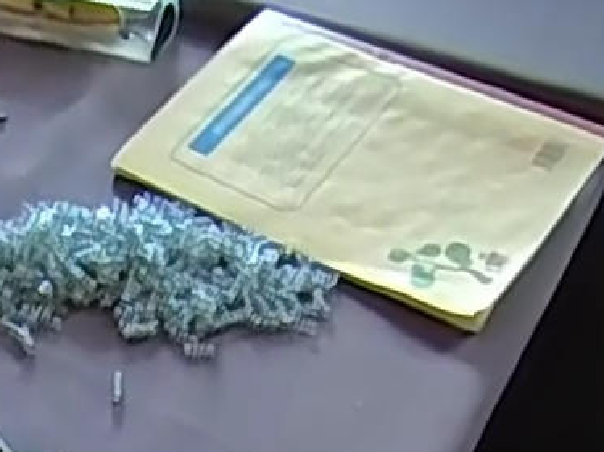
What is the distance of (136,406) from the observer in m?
0.475

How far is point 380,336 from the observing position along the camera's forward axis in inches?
20.21

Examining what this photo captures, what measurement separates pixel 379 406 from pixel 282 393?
40 millimetres

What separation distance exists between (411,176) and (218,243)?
0.104m

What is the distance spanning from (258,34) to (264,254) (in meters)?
0.168

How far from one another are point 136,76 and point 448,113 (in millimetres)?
181

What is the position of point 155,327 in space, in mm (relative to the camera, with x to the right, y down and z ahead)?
(-65, 45, 506)

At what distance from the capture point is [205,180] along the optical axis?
57.9 centimetres

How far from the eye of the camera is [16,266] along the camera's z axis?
1.727ft

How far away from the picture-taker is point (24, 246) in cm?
53.4

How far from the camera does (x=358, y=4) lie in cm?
78.5

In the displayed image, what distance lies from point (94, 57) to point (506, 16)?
259mm

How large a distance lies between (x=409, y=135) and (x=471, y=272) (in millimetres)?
98

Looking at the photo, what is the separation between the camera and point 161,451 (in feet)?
1.501

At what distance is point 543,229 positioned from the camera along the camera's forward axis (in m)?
0.551

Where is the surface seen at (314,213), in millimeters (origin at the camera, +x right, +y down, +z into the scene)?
(6, -6, 567)

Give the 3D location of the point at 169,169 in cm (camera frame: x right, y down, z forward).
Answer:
(-6.7, -2.9, 58.3)

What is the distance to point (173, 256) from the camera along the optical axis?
0.531 metres
